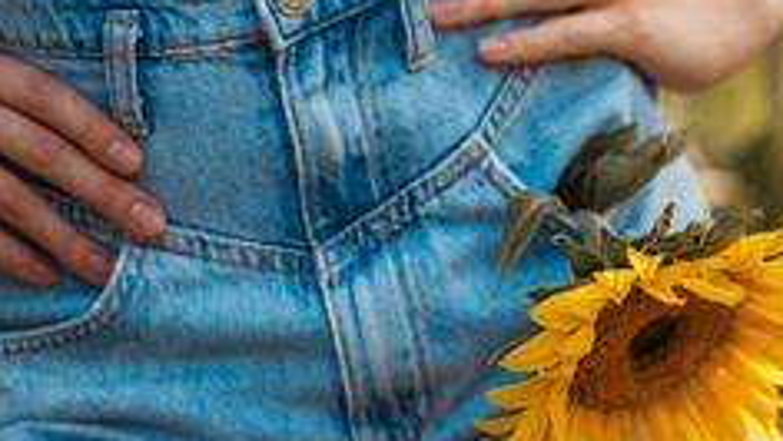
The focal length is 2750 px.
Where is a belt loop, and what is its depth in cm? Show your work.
Pixel: (124, 71)
Edge pixels: (117, 11), (131, 134)
Size in the image = sqrt((131 - 117)^2 + (134 - 11)^2) = 124 px
Real size: about 5.2 cm
Depth = focal length * real size / size in the image = 2750 * 5.2 / 124 = 115.3 cm
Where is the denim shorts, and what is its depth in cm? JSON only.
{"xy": [286, 339], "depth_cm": 117.1}
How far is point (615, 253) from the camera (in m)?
1.16
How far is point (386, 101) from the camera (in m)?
1.18
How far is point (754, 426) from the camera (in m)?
1.20
